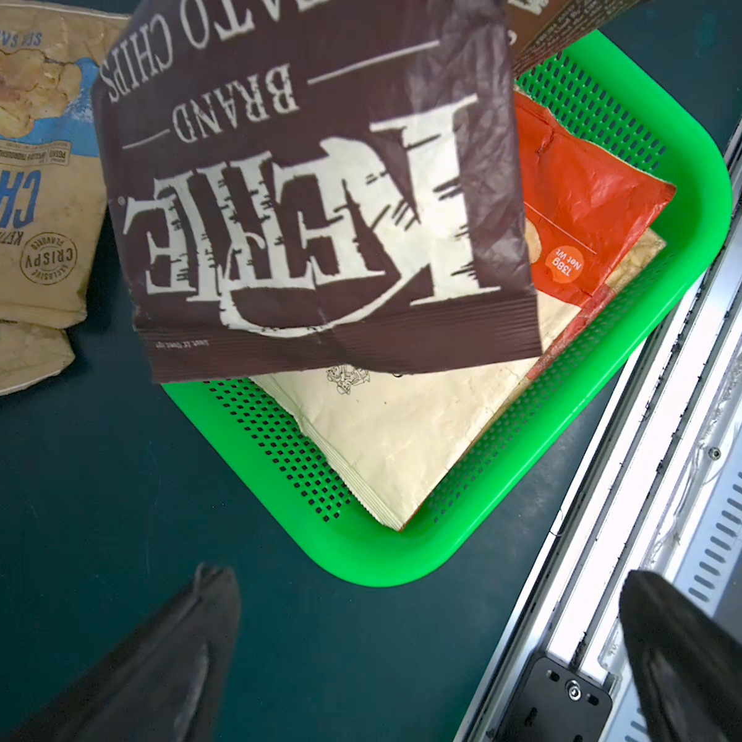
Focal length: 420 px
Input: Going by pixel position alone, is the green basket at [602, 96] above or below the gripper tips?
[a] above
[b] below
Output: a
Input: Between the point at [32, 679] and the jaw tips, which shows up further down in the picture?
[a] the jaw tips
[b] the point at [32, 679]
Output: b
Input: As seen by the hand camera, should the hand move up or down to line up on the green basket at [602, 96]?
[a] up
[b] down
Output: a
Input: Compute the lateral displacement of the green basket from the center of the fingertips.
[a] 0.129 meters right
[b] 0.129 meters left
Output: a
